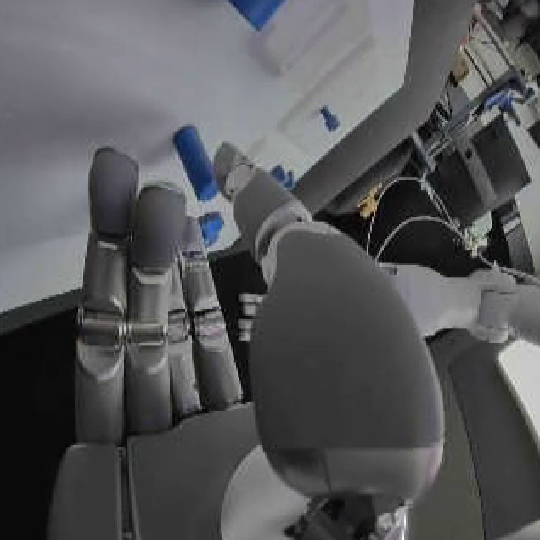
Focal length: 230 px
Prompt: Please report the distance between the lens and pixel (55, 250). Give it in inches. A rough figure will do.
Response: 5 in

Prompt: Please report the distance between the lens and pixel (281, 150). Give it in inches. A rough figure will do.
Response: 10 in

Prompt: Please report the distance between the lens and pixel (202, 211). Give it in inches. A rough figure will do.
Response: 10 in

